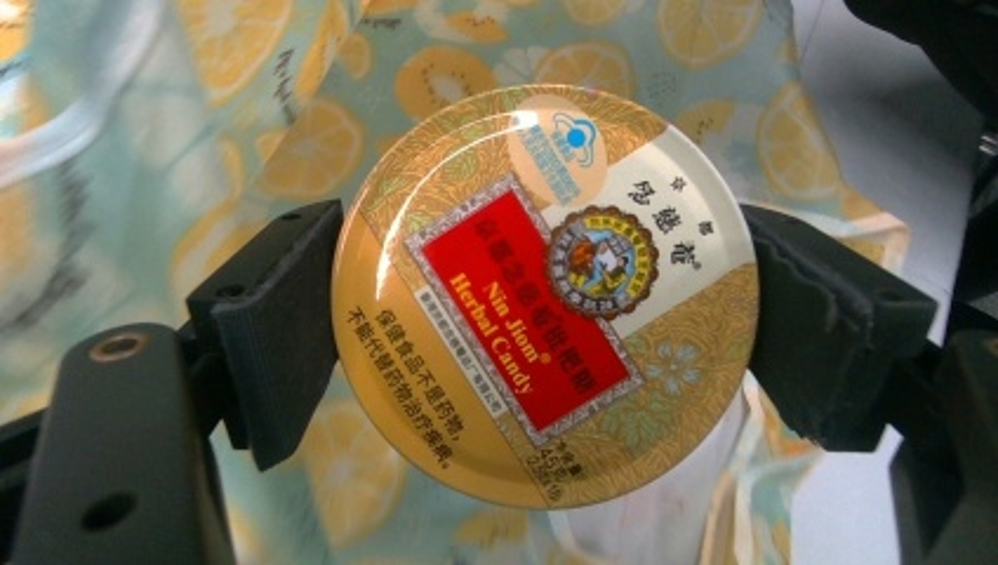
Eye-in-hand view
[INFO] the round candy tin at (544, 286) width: 6.4 cm
